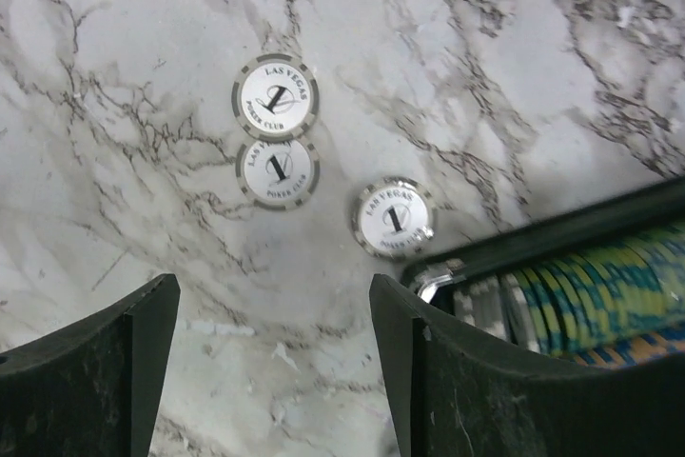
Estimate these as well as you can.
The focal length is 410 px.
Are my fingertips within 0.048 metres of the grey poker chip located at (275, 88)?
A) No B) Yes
A
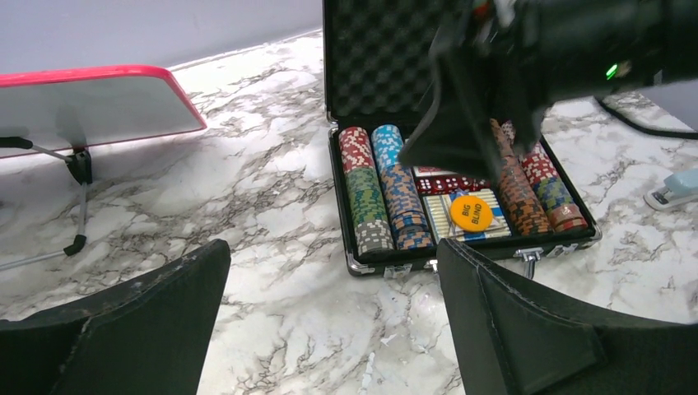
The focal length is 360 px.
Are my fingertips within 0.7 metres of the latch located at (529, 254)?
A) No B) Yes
B
